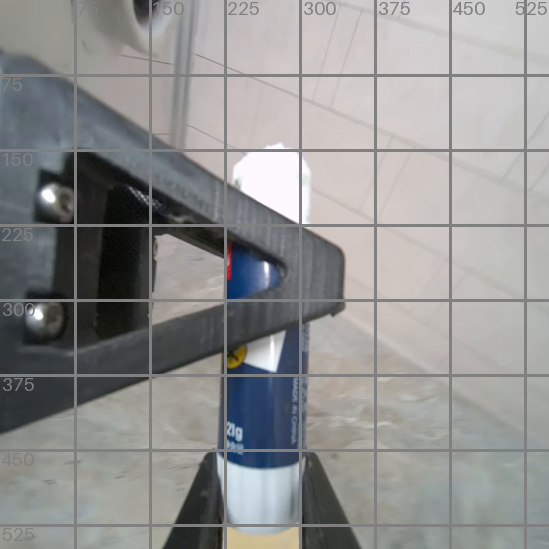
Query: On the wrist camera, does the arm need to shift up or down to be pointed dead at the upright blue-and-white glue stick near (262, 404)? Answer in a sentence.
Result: I'd say up.
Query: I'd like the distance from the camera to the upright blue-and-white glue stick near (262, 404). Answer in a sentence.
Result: It's 7.8 cm away.
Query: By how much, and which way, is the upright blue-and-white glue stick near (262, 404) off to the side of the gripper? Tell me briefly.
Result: 0.1 cm right, more or less.
